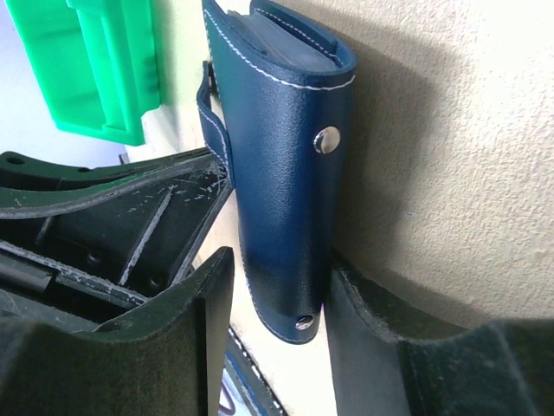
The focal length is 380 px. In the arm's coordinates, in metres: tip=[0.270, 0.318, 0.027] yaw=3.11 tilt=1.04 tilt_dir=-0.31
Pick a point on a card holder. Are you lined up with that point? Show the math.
Card holder: at (278, 74)
Where the gripper would land if it went straight down: (314, 236)
Error right in the picture ≈ 0.021 m, ignoring height (the point only appears left of the landing spot because of the viewpoint)
Error up in the picture ≈ 0.077 m
Picture right, in the arm's axes = (cos(yaw), sin(yaw)) = (cos(3.11), sin(3.11)) = (-1.000, 0.032)
Picture up, in the arm's axes = (-sin(yaw), cos(yaw)) = (-0.032, -1.000)
Move = error right · picture right + error up · picture up = 0.021 · (-1.000, 0.032) + 0.077 · (-0.032, -1.000) = (-0.023, -0.076) m
Target = tip + move = (0.270, 0.318) + (-0.023, -0.076) = (0.247, 0.242) m
Length of the move = √((-0.023)² + (-0.076)²) = 0.079 m
Lined up (within 0.02 m)? 0.079 ≥ 0.02, so no
